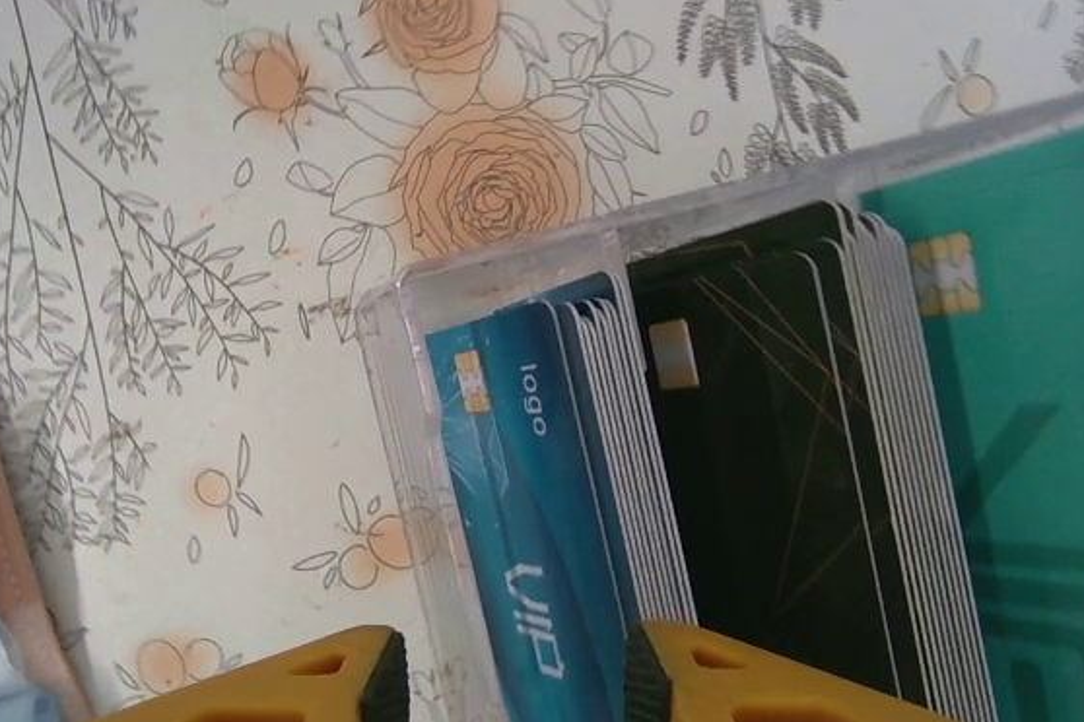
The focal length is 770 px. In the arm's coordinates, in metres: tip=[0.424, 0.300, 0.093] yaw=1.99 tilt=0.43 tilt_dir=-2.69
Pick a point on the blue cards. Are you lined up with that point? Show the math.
Blue cards: at (541, 503)
Going straight down, the gripper lands at: (519, 575)
Gap right in the picture ≈ 0.004 m
Gap up in the picture ≈ 0.014 m
Picture right, in the arm's axes = (cos(yaw), sin(yaw)) = (cos(1.99), sin(1.99)) = (-0.407, 0.913)
Picture up, in the arm's axes = (-sin(yaw), cos(yaw)) = (-0.913, -0.407)
Move = gap right × picture right + gap up × picture up = 0.004 × (-0.407, 0.913) + 0.014 × (-0.913, -0.407) = (-0.014, -0.002) m
Target = tip + move = (0.424, 0.300) + (-0.014, -0.002) = (0.410, 0.298) m
Length of the move = √((-0.014)² + (-0.002)²) = 0.014 m
Lined up (within 0.02 m)? 0.014 < 0.02, so yes
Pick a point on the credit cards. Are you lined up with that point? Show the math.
Credit cards: at (764, 464)
Going straight down, the gripper lands at: (519, 575)
Gap right in the picture ≈ 0.036 m
Gap up in the picture ≈ 0.021 m
Picture right, in the arm's axes = (cos(yaw), sin(yaw)) = (cos(1.99), sin(1.99)) = (-0.407, 0.913)
Picture up, in the arm's axes = (-sin(yaw), cos(yaw)) = (-0.913, -0.407)
Move = gap right × picture right + gap up × picture up = 0.036 × (-0.407, 0.913) + 0.021 × (-0.913, -0.407) = (-0.034, 0.024) m
Target = tip + move = (0.424, 0.300) + (-0.034, 0.024) = (0.390, 0.324) m
Length of the move = √((-0.034)² + 0.024²) = 0.042 m
Lined up (within 0.02 m)? 0.042 ≥ 0.02, so no
